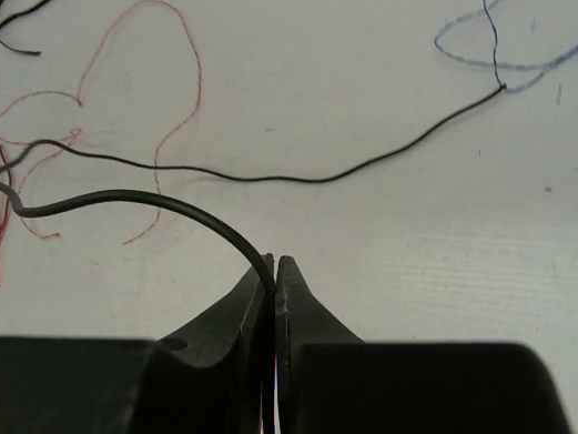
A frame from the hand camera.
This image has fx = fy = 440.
**Question:** Find out if the spot at 559,9 is farther than 60 centimeters from the camera
Write 1 for yes and 0 for no.
**Answer:** 0

**Question:** Find out if the spot at 456,278 is farther than 20 centimeters from the camera
Write 1 for yes and 0 for no.
**Answer:** 1

**Question:** Find out if the spot at 539,333 is farther than 10 centimeters from the camera
Write 1 for yes and 0 for no.
**Answer:** 1

**Question:** Find out if the spot at 81,271 is farther than 100 centimeters from the camera
Write 1 for yes and 0 for no.
**Answer:** 0

